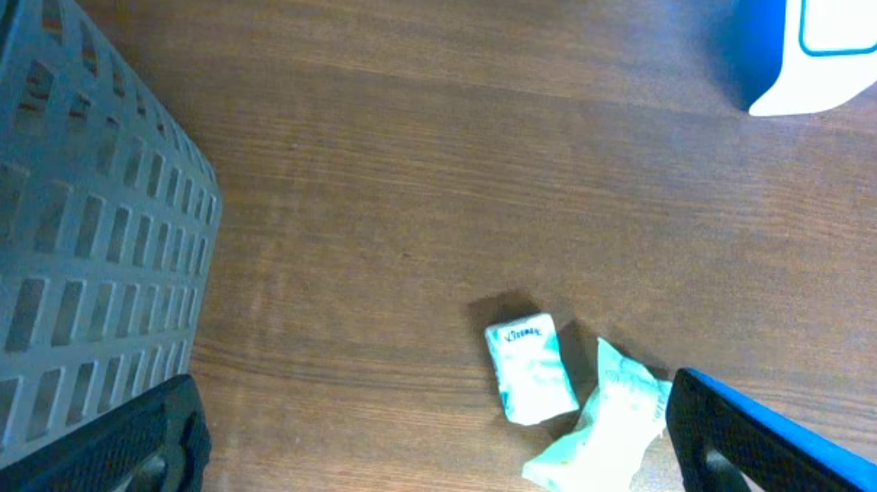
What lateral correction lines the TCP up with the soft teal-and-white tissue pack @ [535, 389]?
The lateral shift required before the jaws line up with the soft teal-and-white tissue pack @ [535, 389] is 7.2cm to the right.

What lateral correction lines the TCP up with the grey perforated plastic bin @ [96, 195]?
The lateral shift required before the jaws line up with the grey perforated plastic bin @ [96, 195] is 15.6cm to the left.

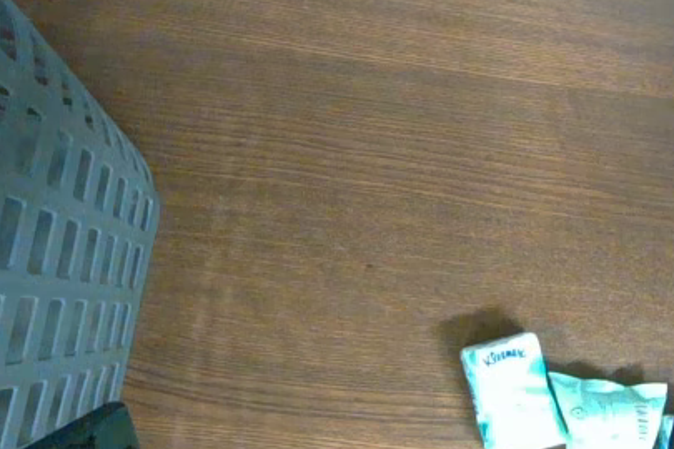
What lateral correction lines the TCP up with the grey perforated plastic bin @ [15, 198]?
The lateral shift required before the jaws line up with the grey perforated plastic bin @ [15, 198] is 15.6cm to the left.

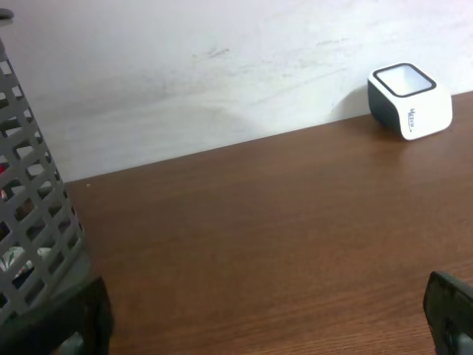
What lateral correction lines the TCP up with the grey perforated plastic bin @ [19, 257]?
The lateral shift required before the jaws line up with the grey perforated plastic bin @ [19, 257] is 22.0cm to the left.

